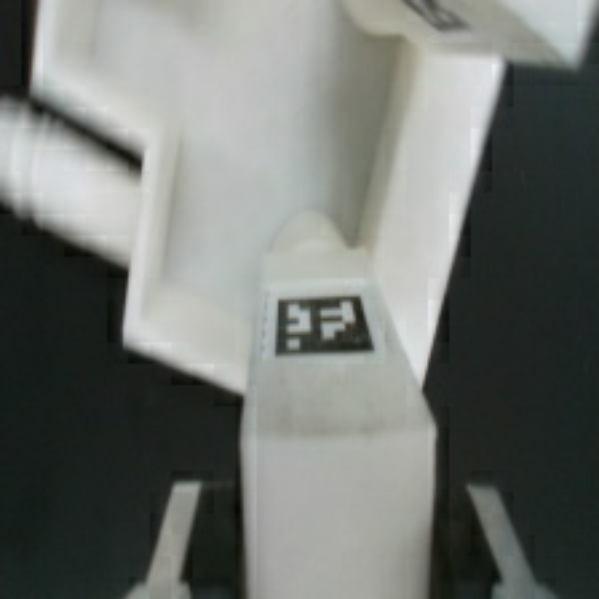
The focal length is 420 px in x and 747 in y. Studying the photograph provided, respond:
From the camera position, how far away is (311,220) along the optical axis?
147 millimetres

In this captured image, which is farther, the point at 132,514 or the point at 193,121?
the point at 132,514

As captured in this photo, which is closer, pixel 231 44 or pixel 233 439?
pixel 231 44

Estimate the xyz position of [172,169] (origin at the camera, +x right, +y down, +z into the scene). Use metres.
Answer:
(-0.043, -0.023, 0.140)

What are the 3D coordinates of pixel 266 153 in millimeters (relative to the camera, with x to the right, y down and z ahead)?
(-13, -27, 146)

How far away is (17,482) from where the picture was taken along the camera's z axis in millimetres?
160

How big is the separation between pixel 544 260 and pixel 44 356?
18.7 centimetres

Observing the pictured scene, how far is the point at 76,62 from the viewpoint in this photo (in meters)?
0.127

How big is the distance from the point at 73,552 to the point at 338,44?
148 mm

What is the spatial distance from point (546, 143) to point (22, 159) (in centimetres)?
17.4

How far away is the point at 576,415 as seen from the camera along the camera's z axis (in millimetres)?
172

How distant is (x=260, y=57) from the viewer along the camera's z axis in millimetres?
141

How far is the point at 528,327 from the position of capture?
16.5 centimetres

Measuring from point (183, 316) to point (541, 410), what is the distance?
0.141 m

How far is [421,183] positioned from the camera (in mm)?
124

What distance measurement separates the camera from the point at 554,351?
16.7 centimetres

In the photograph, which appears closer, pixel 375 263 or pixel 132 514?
pixel 375 263

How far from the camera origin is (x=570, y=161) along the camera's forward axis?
15.6 cm

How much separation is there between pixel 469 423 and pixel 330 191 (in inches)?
3.08

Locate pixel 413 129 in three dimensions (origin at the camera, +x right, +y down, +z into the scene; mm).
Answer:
(32, -27, 122)

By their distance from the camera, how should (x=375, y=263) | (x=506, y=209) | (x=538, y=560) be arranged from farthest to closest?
(x=538, y=560) → (x=506, y=209) → (x=375, y=263)

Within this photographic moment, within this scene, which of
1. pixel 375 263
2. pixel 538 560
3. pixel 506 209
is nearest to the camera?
pixel 375 263

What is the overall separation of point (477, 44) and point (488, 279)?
0.089 m
